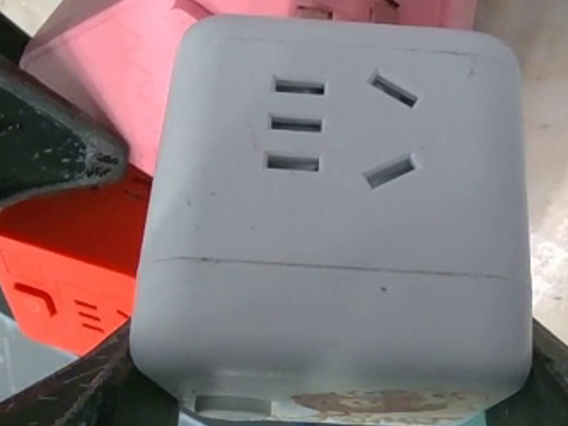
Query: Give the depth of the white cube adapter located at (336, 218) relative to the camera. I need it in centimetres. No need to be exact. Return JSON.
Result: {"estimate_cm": 11}
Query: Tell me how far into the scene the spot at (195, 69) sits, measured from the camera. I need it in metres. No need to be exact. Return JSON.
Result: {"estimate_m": 0.12}
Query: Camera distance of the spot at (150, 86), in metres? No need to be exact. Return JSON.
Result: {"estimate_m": 0.19}
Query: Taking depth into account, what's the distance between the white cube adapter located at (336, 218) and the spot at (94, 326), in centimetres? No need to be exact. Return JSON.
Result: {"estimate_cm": 15}
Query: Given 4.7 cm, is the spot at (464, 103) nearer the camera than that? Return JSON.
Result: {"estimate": false}
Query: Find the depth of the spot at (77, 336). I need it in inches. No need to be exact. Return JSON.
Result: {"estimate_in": 10}
